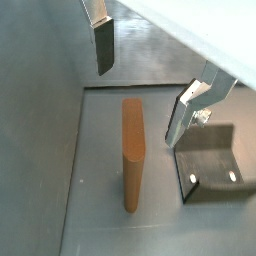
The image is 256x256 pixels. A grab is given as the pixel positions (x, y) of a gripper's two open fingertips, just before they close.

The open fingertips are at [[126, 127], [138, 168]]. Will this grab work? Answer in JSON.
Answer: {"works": false, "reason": "too_narrow"}

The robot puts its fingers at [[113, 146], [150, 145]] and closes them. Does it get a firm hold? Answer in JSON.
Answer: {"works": true}

